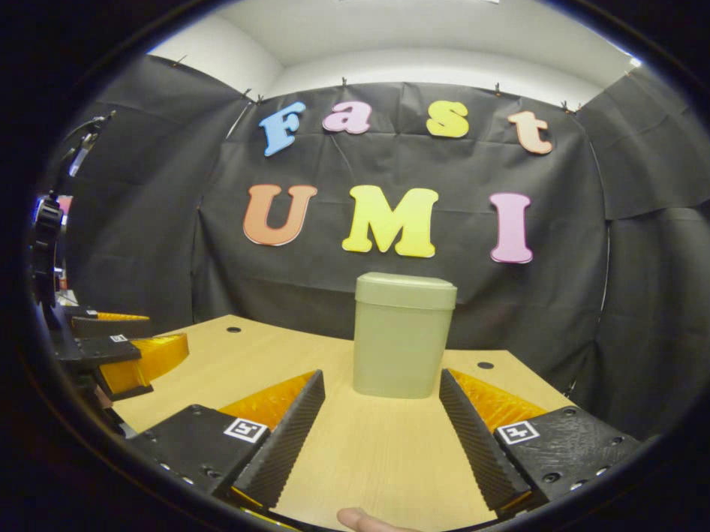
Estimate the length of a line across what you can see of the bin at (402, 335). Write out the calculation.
Physical span ≈ 18.4 cm
Edge pixels: (354, 332), (446, 342)
Span in pixels = √((446 - 354)² + (342 - 332)²) = 93 px
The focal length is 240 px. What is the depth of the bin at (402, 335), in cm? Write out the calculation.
Distance from the camera = focal length · physical span / span in pixels = 240 · 18.4 / 93 = 47.5 cm
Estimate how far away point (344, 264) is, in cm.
89.3
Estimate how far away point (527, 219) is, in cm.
78.2
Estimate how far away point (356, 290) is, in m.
0.451
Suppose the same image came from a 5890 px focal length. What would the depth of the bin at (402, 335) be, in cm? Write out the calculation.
Distance from the camera = focal length · physical span / span in pixels = 5890 · 18.4 / 93 = 1165.3 cm
